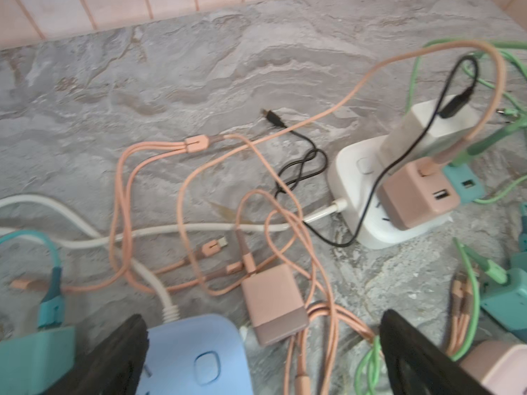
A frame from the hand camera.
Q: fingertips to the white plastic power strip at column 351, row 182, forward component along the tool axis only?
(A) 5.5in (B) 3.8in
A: A
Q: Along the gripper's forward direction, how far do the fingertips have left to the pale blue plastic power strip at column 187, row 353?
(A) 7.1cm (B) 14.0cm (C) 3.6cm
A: C
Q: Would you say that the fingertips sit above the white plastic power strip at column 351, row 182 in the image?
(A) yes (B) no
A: B
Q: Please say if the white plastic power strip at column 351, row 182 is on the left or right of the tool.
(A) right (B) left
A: A
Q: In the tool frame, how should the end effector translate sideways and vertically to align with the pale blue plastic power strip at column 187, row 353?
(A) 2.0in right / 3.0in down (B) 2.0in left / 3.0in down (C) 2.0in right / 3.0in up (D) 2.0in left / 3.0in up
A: B
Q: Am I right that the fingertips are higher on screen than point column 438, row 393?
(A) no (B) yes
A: B
